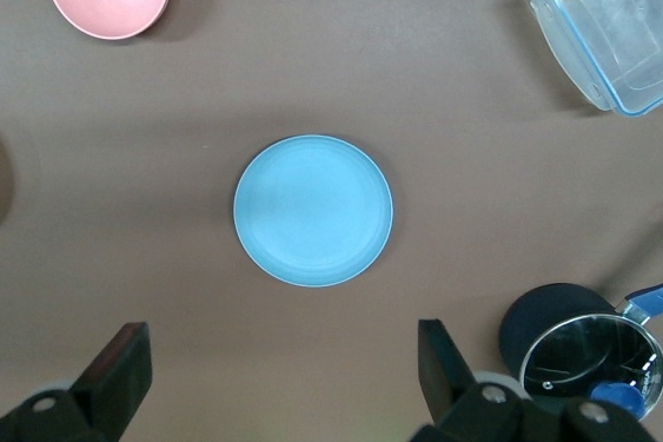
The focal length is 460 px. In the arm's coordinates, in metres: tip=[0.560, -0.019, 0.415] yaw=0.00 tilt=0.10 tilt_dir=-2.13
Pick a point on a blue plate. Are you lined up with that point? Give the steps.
Blue plate: pixel (311, 210)
Spot straight below the gripper: (322, 141)
Offset right in the picture ~ -0.015 m
Offset up in the picture ~ -0.091 m
Picture right, in the arm's axes = (cos(yaw), sin(yaw)) = (cos(0.00), sin(0.00)) = (1.000, 0.000)
Picture up, in the arm's axes = (-sin(yaw), cos(yaw)) = (0.000, 1.000)
Move = offset right * picture right + offset up * picture up = -0.015 * (1.000, 0.000) + (-0.091) * (0.000, 1.000) = (-0.015, -0.091) m
New position = tip + move = (0.560, -0.019) + (-0.015, -0.091) = (0.545, -0.110) m
Length of the move = sqrt((-0.015)**2 + (-0.091)**2) = 0.092 m
Lined up (within 0.02 m)? 0.092 >= 0.02, so no
